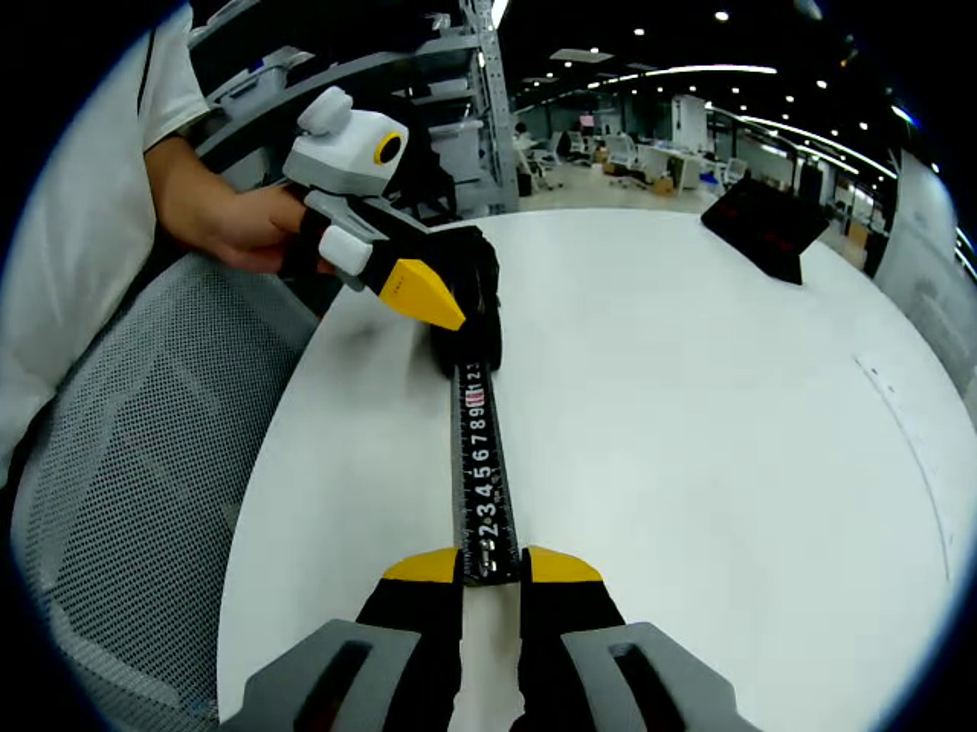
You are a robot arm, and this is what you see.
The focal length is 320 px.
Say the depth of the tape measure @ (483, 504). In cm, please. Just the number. 13.9
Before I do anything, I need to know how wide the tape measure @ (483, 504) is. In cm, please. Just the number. 2.6
